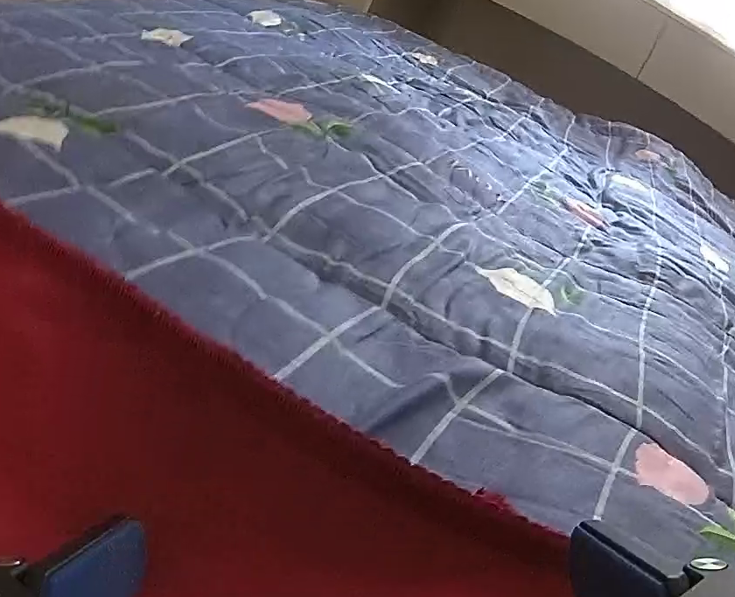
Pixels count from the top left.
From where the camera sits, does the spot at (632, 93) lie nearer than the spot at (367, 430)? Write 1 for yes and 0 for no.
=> 0
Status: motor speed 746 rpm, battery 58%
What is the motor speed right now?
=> The motor speed is 746 rpm.
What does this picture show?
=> It shows a blue-grey bedspread with white grid lines and pink and white flowers, with a red cloth along its edge and gripper fingers at the bottom.
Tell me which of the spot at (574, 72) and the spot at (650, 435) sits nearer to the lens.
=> the spot at (650, 435)
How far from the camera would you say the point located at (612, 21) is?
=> 144.0 centimeters
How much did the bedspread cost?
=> I can't tell what it cost from a photo.
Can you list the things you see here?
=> A patterned bedspread, a red cloth and two gripper fingers
